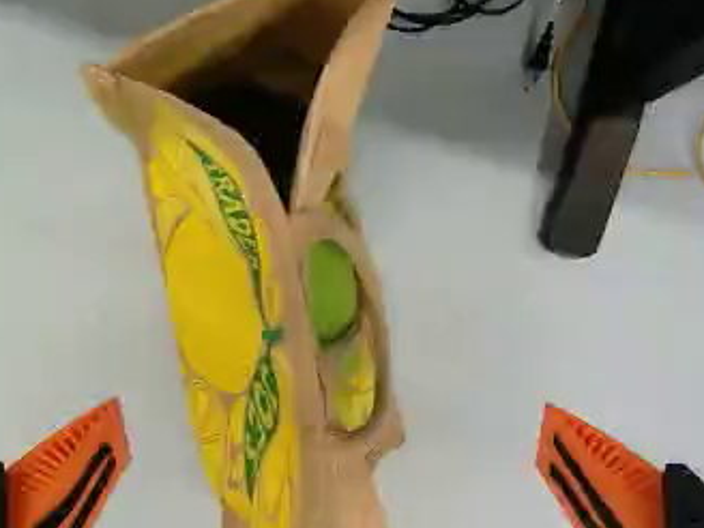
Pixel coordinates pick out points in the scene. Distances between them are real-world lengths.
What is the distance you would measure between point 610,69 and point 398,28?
10.28 inches

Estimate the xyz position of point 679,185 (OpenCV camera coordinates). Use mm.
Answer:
(433, -102, 711)

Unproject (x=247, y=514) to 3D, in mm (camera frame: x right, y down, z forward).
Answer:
(-90, 215, 422)

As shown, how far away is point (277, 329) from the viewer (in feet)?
1.11

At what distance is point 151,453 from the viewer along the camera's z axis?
0.56 meters

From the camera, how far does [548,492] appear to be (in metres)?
0.64

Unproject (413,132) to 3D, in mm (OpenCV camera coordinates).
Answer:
(73, -160, 653)

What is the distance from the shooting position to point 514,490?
63.1 centimetres

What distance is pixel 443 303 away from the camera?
25.12 inches

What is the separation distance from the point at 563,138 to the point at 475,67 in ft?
0.47

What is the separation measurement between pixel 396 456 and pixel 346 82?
451 mm

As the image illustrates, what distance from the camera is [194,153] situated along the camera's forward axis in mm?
356

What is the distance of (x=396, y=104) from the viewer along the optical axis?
0.65 m

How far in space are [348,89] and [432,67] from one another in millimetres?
382

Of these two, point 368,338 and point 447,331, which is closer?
point 368,338

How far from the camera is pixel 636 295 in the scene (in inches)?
26.97

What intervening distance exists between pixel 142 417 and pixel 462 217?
447 millimetres

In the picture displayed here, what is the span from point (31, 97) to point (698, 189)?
83.7 centimetres

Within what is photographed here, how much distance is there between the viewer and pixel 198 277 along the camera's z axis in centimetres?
46.9

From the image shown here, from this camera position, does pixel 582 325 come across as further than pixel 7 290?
Yes

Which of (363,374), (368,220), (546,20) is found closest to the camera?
(363,374)

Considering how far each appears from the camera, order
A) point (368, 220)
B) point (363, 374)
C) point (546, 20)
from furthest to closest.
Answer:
point (546, 20)
point (368, 220)
point (363, 374)

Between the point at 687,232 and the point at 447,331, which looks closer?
the point at 447,331
